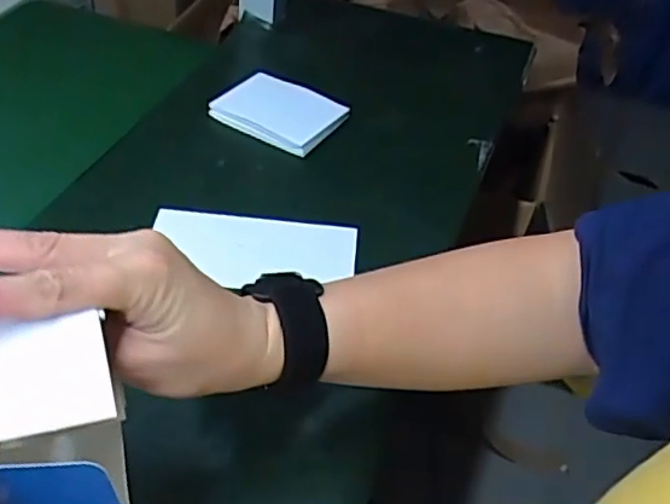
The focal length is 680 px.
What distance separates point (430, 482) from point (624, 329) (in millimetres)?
351

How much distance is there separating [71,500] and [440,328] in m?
0.186

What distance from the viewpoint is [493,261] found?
1.190 ft

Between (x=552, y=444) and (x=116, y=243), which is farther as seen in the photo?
(x=552, y=444)

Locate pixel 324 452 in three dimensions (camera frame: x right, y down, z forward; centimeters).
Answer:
(-0.7, 12.0, 40.1)

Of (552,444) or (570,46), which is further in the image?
(570,46)

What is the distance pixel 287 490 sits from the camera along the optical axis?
1.251 ft

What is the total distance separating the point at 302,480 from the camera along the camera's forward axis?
0.388 m

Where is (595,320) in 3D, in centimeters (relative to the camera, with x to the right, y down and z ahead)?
(12.4, 3.4, 34.5)

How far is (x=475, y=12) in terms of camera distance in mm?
1093

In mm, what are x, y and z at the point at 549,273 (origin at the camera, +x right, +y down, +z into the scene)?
(105, 12, 353)

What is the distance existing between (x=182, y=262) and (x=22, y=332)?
0.068 meters

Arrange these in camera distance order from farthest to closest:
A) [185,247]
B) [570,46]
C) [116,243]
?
[570,46]
[185,247]
[116,243]

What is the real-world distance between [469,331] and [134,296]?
6.67 inches

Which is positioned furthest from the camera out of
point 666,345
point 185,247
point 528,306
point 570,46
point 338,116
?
point 570,46

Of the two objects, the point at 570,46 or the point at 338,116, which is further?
the point at 570,46

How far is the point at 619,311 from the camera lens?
1.088 ft

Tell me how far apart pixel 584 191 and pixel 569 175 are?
66 millimetres

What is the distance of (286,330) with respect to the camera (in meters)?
0.302

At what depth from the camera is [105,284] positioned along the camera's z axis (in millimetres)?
245

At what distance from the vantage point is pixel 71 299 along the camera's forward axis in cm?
24.0

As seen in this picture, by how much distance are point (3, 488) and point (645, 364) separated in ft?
0.881

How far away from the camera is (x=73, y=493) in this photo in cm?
22.7
